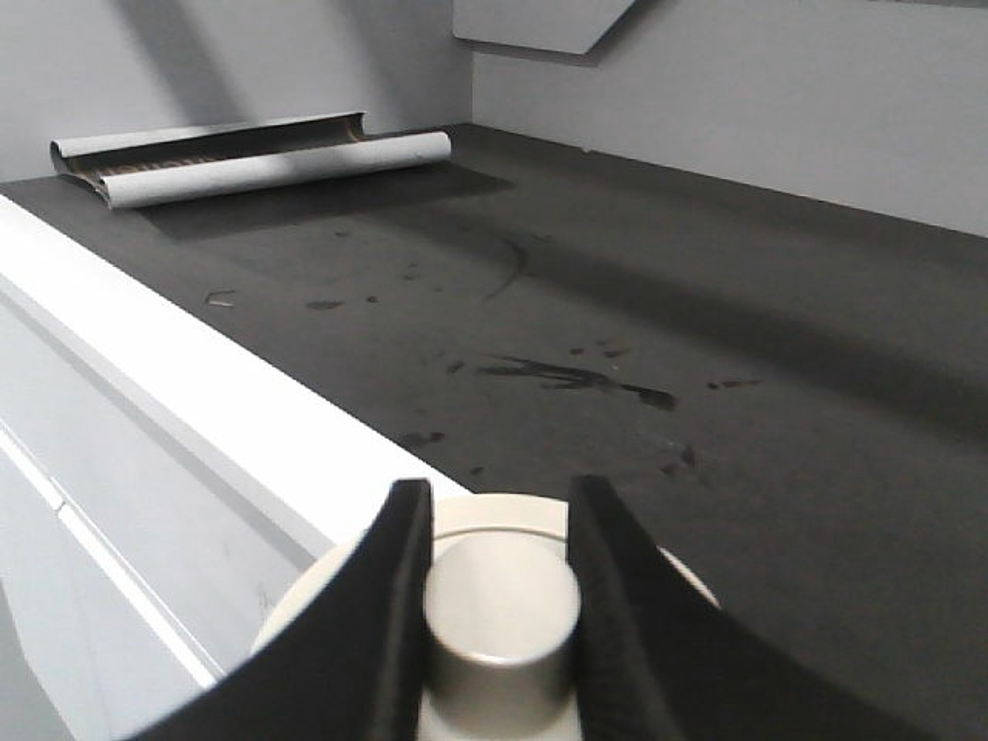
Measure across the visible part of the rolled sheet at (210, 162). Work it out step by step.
Physical size: about 44.1 cm
Opposite edges: (66, 177), (450, 139)
Apparent size = sqrt((450 - 66)^2 + (177 - 139)^2) = 386 px
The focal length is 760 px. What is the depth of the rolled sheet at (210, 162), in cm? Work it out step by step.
Depth = focal length * physical size / apparent size = 760 * 44.1 / 386 = 86.8 cm
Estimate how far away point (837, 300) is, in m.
0.640
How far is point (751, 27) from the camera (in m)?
0.929
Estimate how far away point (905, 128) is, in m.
0.847
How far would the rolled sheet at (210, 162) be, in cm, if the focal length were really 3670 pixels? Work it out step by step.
Depth = focal length * physical size / apparent size = 3670 * 44.1 / 386 = 419.3 cm
